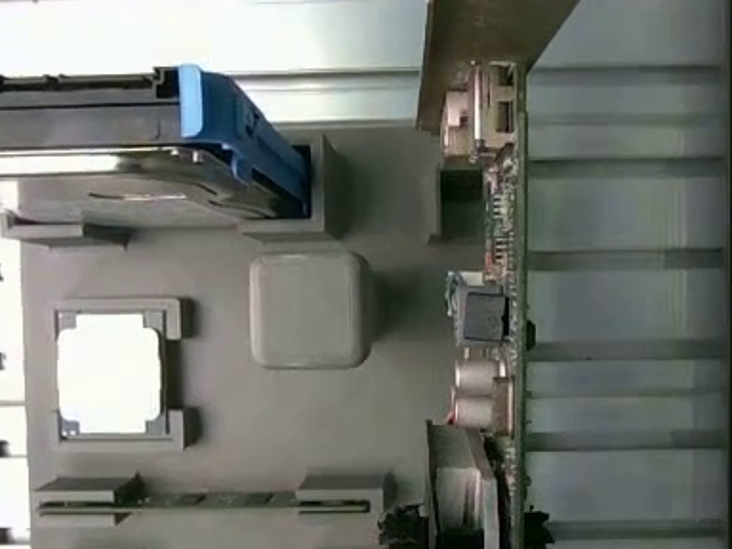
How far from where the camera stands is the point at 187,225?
1.068 ft

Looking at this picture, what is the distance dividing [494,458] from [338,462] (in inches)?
7.65

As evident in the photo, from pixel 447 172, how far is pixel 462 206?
19 millimetres

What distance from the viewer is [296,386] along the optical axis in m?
0.328

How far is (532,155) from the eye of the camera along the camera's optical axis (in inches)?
12.78

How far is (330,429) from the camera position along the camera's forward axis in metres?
0.326

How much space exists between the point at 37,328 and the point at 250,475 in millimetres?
113

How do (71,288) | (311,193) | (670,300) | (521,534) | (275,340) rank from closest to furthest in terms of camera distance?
(521,534) → (275,340) → (311,193) → (670,300) → (71,288)

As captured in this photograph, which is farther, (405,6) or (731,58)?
(405,6)

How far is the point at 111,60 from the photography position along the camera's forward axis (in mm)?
347

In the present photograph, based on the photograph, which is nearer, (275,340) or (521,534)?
(521,534)

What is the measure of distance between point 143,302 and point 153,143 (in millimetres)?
154

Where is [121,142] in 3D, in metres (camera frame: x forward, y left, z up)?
(0.183, 0.057, 0.031)

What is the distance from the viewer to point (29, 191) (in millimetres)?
217

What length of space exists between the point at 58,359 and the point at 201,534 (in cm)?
9.8

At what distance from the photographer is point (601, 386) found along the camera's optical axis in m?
0.319

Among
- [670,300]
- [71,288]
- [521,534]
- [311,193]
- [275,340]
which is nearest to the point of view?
[521,534]

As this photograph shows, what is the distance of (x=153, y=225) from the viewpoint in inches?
12.87

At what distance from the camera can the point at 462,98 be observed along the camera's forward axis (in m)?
0.150

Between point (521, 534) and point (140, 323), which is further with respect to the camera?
point (140, 323)

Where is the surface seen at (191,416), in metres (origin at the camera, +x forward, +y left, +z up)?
(0.331, 0.076, -0.062)

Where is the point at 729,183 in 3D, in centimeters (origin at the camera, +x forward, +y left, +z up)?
(30.0, -14.9, 3.7)

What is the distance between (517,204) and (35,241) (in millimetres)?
247
